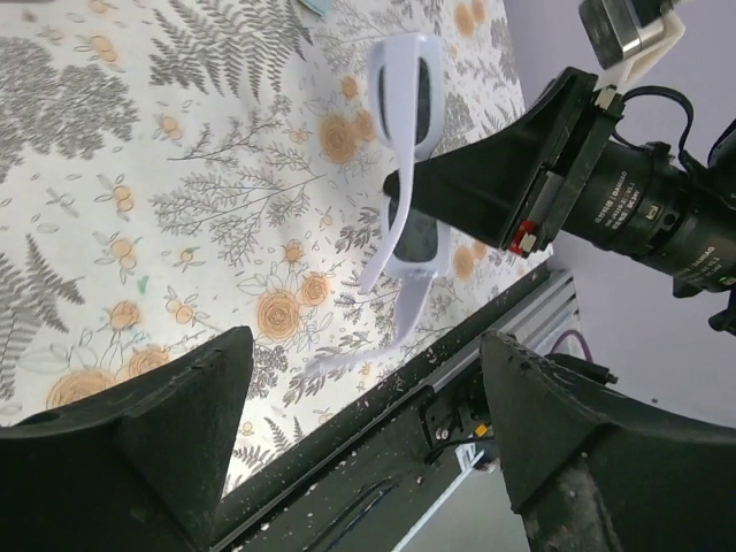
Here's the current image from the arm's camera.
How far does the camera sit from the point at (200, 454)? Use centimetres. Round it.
10 cm

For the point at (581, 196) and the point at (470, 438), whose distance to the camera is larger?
The point at (470, 438)

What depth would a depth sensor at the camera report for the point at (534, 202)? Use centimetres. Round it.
25 cm

